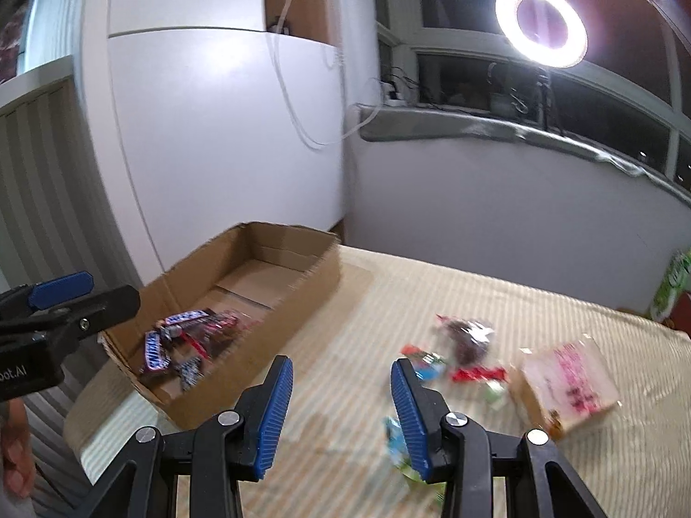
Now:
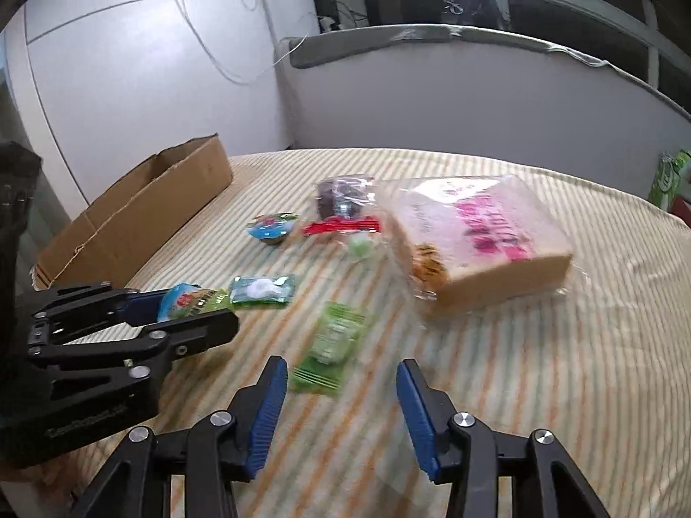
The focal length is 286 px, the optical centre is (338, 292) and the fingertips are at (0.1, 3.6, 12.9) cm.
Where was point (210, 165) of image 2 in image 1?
[333, 271]
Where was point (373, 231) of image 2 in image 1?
[502, 380]
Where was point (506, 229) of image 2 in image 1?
[588, 390]
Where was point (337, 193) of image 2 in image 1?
[475, 342]
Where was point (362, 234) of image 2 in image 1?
[495, 383]
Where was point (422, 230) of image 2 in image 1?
[545, 392]
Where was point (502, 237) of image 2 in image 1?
[586, 397]
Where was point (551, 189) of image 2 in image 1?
[601, 329]
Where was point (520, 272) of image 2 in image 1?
[591, 419]
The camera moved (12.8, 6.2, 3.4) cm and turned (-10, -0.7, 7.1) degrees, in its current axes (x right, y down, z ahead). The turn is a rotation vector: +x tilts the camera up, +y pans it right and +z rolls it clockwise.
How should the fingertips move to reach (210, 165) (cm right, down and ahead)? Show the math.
Match in image 1: (333, 271)
Lens distortion: too large to triangulate
Estimated depth ≈ 26.3 cm
Right of the camera ≈ -13.8 cm
Down from the camera ≈ -13.6 cm
Offset = (right, down, depth) − fingertips = (-13.8, -13.6, 26.3) − (0.1, 3.6, 12.9) = (-13.9, -17.2, 13.4) cm
Between the fingers? no
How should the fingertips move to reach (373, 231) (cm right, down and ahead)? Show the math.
Match in image 1: (502, 380)
Lens distortion: too large to triangulate
Estimated depth ≈ 18.5 cm
Right of the camera ≈ 2.3 cm
Down from the camera ≈ -4.1 cm
Offset = (right, down, depth) − fingertips = (2.3, -4.1, 18.5) − (0.1, 3.6, 12.9) = (2.2, -7.7, 5.6) cm
Between the fingers? no
